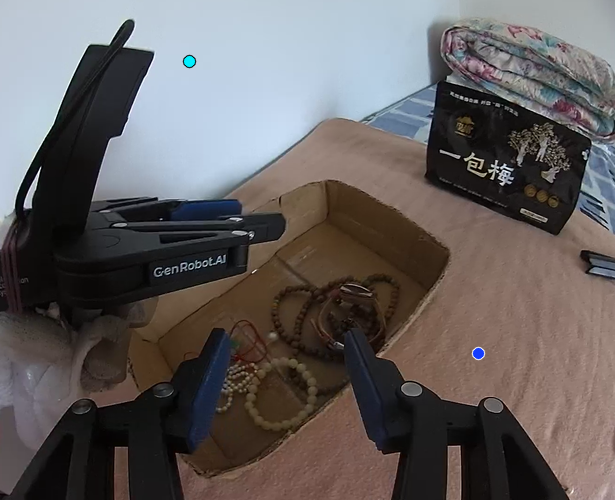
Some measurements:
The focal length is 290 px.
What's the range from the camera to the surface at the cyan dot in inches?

11.3 inches

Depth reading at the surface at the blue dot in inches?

8.5 inches

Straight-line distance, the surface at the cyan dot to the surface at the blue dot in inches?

18.0 inches

